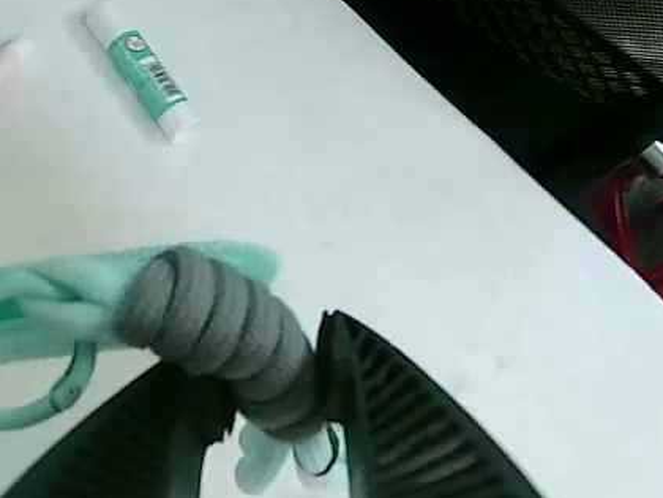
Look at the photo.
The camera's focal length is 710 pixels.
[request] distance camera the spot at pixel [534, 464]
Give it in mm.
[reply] I'd say 385 millimeters.
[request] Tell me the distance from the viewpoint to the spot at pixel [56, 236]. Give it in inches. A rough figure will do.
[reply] 13 inches, roughly.
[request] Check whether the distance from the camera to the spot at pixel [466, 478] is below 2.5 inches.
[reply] no
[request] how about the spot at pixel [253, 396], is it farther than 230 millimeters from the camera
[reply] no
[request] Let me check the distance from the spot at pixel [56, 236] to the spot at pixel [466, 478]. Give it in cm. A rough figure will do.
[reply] Straight line: 28 centimeters.
